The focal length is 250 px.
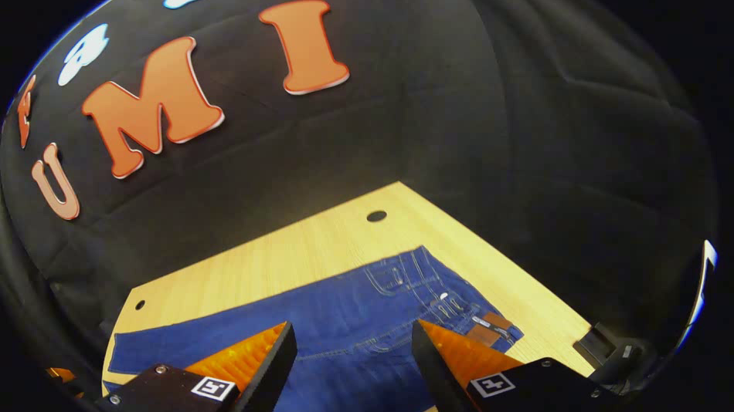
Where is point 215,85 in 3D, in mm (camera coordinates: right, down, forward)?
(-325, -311, 413)

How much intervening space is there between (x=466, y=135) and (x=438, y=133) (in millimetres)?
88

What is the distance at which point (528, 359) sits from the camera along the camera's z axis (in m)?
0.23

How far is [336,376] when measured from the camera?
0.876 feet

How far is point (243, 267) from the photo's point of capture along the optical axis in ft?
1.91

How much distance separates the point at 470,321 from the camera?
0.29 meters

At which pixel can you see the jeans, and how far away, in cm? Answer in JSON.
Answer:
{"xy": [346, 337], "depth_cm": 33.5}

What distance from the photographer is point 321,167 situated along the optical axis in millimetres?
662

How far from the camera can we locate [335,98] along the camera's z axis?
56.6 cm

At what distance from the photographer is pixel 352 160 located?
27.30 inches

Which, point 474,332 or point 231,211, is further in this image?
point 231,211

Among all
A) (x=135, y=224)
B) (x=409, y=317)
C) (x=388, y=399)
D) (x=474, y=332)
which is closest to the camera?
(x=388, y=399)

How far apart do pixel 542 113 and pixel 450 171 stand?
0.39 m

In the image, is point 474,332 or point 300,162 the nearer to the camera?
point 474,332

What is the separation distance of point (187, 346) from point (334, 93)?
0.74 metres

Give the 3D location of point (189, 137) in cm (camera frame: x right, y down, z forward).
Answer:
(-40.1, -18.7, 44.6)

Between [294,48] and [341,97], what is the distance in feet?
0.62

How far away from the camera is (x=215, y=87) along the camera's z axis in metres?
0.42
